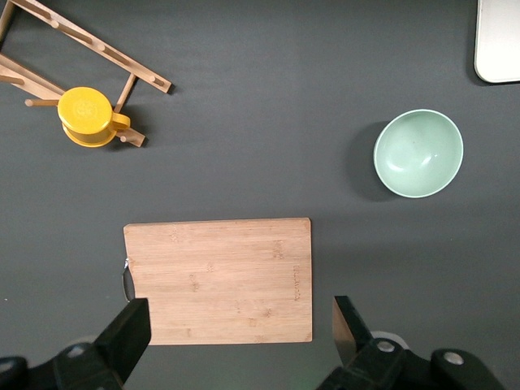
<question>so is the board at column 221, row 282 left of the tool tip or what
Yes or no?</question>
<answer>Yes.</answer>
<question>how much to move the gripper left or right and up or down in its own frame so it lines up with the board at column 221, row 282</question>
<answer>Left 65 mm, down 125 mm.</answer>
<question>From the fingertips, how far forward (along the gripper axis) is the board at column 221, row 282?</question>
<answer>About 398 mm.</answer>
